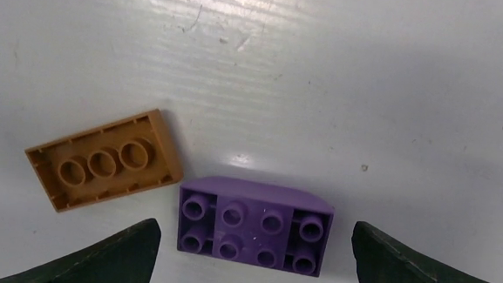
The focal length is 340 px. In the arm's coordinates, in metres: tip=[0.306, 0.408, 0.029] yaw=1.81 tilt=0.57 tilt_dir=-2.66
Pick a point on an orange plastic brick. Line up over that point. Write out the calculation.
Orange plastic brick: pixel (123, 158)
Where the gripper would land: (254, 229)
Gap right in the image ≈ -0.053 m
Gap up in the image ≈ 0.031 m
Image right, in the arm's axes = (cos(yaw), sin(yaw)) = (cos(1.81), sin(1.81)) = (-0.237, 0.972)
Image up, in the arm's axes = (-sin(yaw), cos(yaw)) = (-0.972, -0.237)
Move = gap right × image right + gap up × image up = -0.053 × (-0.237, 0.972) + 0.031 × (-0.972, -0.237) = (-0.018, -0.059) m
New position = tip + move = (0.306, 0.408) + (-0.018, -0.059) = (0.288, 0.349) m
Length of the move = √((-0.018)² + (-0.059)²) = 0.062 m
Lined up before moving (within 0.02 m)? 0.062 ≥ 0.02, so no
